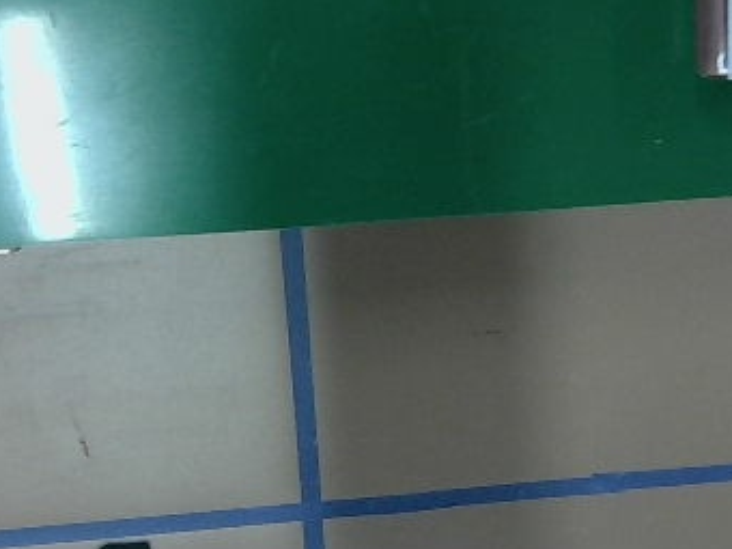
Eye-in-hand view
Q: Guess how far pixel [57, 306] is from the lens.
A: about 44.7 centimetres
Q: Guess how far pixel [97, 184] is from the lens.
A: about 35.8 centimetres
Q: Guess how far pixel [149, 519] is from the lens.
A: about 48.8 centimetres
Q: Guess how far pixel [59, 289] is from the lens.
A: about 44.4 centimetres
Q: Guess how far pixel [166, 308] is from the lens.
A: about 45.1 centimetres
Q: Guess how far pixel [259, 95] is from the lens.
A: about 35.3 centimetres
